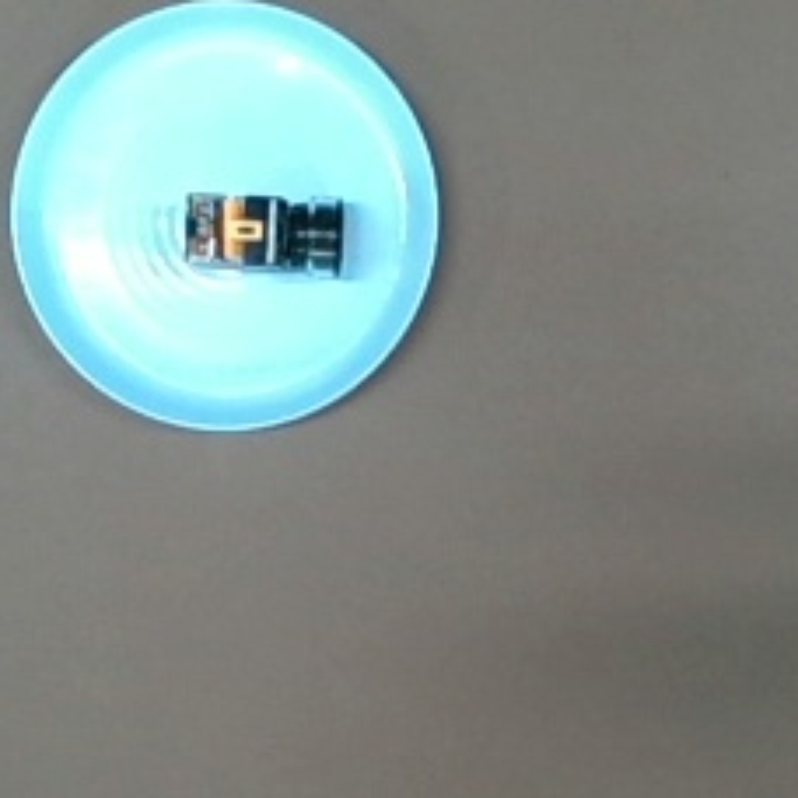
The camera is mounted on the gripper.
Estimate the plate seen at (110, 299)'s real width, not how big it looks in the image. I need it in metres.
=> 0.186
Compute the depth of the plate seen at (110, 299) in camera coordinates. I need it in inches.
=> 23.7
